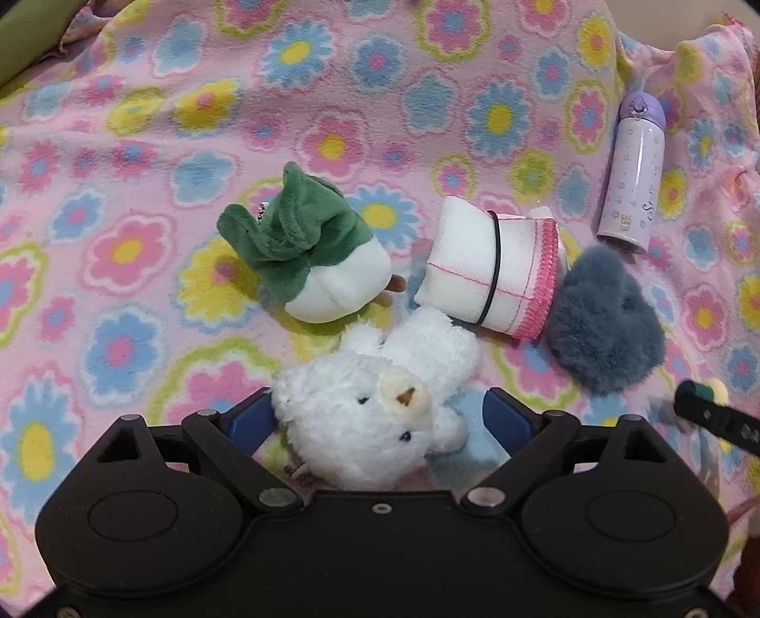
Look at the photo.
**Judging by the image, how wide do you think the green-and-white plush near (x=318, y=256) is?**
2.5 inches

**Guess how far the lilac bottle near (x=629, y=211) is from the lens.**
11.4 inches

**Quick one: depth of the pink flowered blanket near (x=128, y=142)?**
7.7 inches

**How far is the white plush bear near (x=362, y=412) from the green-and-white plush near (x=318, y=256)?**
2.8 inches

